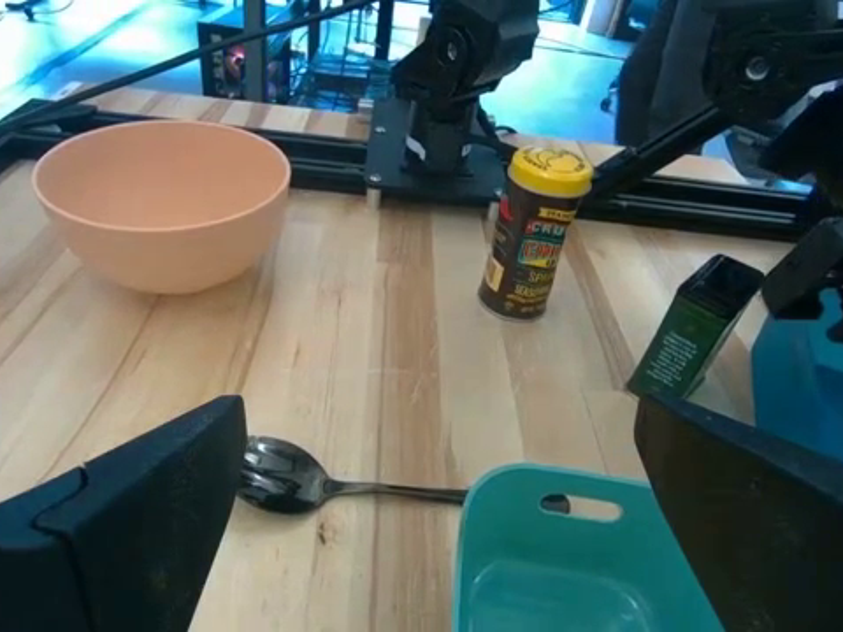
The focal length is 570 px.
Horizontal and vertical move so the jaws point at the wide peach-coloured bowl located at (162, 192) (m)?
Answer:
left: 0.182 m / up: 0.004 m
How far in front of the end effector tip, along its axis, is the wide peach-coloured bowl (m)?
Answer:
approx. 0.319 m
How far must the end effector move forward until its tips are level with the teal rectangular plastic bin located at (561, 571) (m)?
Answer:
approx. 0.102 m
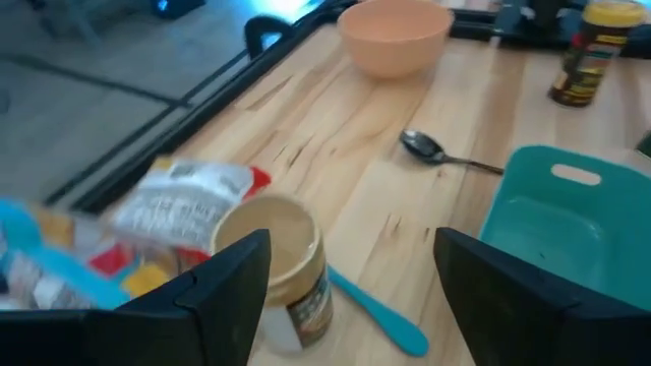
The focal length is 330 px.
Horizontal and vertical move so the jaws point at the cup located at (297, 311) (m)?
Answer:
left: 0.027 m / down: 0.072 m
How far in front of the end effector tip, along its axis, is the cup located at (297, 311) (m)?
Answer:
approx. 0.051 m
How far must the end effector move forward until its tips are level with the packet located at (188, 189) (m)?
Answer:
approx. 0.174 m
